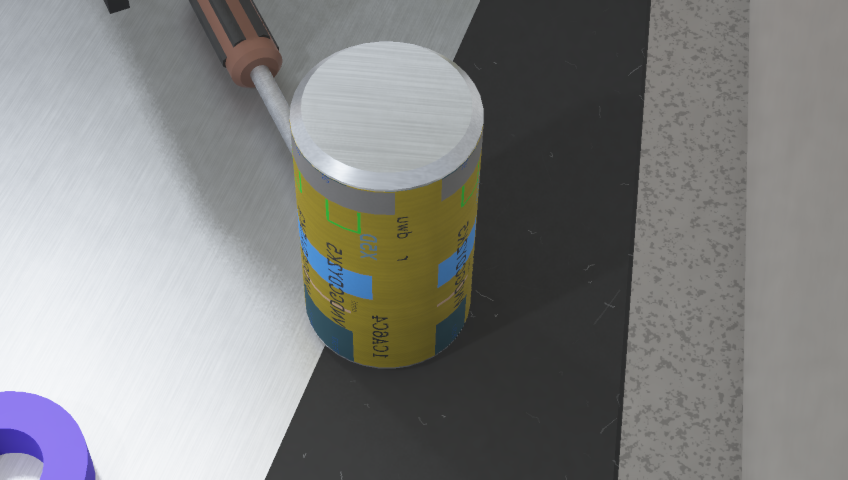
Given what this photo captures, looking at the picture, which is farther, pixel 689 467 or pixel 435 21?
pixel 689 467

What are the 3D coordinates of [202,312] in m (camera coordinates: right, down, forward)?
(-0.089, 0.029, 0.612)

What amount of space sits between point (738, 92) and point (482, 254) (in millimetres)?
1228

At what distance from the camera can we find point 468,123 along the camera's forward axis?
0.513 meters

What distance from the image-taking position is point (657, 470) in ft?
4.944

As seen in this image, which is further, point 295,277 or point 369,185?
point 295,277

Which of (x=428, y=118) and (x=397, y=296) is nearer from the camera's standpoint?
(x=428, y=118)

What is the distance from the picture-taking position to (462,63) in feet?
2.274

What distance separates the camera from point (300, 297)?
2.026 feet

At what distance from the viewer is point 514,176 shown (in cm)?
65.6

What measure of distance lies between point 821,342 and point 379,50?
75.2cm

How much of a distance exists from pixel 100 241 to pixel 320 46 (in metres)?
0.140

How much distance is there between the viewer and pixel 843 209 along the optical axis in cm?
117.1

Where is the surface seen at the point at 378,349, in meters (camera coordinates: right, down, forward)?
(-0.017, 0.042, 0.582)

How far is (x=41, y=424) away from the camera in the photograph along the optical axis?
560 mm

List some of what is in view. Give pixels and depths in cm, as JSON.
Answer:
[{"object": "can", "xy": [387, 200], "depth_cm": 50.6}]

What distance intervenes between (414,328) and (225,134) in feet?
0.484

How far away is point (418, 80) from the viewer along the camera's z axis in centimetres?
52.4
